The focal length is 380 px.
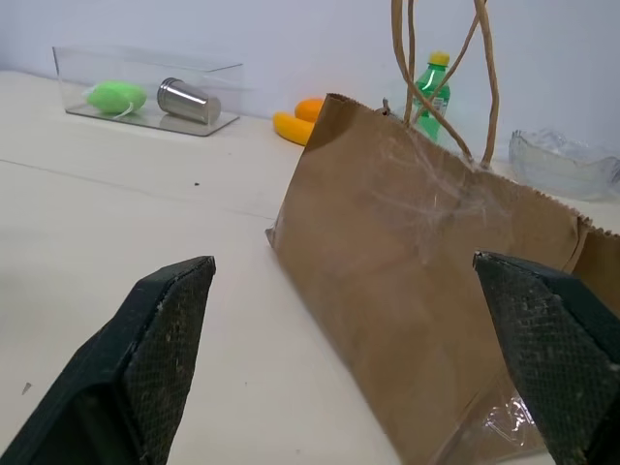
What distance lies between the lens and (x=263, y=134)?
64.7cm

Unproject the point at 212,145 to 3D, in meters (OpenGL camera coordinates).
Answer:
(-0.137, 0.126, -0.556)

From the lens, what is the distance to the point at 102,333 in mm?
65

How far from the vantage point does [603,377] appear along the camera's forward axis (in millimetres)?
60

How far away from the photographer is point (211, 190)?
418 millimetres

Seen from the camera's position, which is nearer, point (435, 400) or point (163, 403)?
point (163, 403)

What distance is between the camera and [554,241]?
14.4 cm

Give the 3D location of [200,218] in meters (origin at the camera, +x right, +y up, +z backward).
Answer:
(-0.100, 0.013, -0.358)

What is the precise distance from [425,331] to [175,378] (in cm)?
14.1

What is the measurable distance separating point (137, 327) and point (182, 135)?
1.848 ft

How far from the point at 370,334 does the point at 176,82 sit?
58.7 cm

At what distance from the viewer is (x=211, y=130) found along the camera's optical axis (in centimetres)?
61.4

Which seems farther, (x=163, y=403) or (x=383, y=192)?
(x=383, y=192)

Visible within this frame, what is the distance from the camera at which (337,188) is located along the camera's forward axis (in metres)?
0.264

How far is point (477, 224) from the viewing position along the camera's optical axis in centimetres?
17.7

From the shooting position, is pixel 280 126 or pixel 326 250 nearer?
pixel 326 250

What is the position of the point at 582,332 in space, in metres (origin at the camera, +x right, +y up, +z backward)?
(0.046, -0.017, -0.063)

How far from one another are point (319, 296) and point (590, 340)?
197 millimetres

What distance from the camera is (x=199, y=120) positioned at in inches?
24.81

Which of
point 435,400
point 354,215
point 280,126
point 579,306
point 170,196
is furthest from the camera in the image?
point 280,126

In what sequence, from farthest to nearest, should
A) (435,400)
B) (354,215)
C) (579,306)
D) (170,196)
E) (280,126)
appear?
(280,126) > (170,196) > (354,215) > (435,400) > (579,306)

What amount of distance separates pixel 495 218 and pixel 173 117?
0.598 metres

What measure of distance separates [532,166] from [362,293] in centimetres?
48.6
